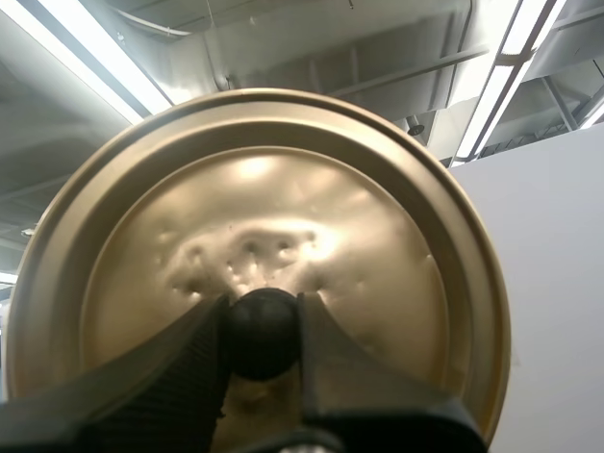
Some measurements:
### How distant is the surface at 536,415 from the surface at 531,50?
1.78 m.

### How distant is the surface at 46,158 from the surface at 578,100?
4.06 m.

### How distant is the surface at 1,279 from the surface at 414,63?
3.82 m.

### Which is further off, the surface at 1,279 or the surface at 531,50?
The surface at 1,279.

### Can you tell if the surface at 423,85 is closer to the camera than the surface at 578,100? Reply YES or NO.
YES.

